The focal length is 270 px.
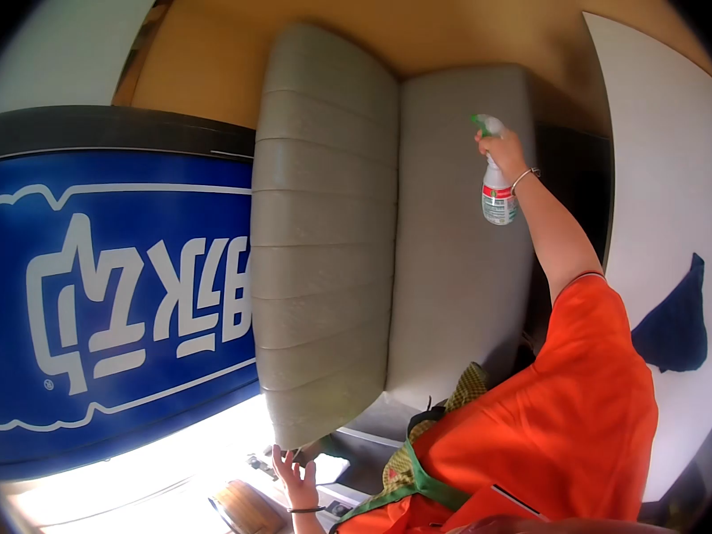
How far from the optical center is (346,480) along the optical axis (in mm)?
1297

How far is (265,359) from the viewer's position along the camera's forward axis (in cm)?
60.7

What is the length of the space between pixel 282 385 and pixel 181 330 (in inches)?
11.01

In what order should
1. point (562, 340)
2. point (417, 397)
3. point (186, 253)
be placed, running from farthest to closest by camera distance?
point (417, 397) > point (186, 253) > point (562, 340)

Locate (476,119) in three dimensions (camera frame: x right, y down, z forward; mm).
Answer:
(214, -265, 401)

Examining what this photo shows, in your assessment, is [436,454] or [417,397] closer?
[436,454]

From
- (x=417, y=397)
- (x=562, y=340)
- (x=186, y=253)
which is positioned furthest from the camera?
(x=417, y=397)

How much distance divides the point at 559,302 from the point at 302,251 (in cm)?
49.6

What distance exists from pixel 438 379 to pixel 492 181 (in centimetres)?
72.0

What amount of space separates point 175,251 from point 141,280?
0.096m

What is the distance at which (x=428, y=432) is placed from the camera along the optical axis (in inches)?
15.09

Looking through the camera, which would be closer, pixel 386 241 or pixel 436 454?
pixel 436 454

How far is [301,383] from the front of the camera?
63.8cm

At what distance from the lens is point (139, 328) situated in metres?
0.415

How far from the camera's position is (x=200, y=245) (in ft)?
1.721

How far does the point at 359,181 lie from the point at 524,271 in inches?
20.93

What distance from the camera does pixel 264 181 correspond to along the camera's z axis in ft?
1.833

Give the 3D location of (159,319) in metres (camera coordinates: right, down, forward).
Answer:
(-0.412, 0.106, 0.454)

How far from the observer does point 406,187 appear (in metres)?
0.853

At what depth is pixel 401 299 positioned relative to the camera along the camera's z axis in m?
0.928

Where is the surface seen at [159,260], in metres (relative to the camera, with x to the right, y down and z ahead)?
(-0.393, -0.017, 0.442)

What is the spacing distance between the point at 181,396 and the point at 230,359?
0.552 feet
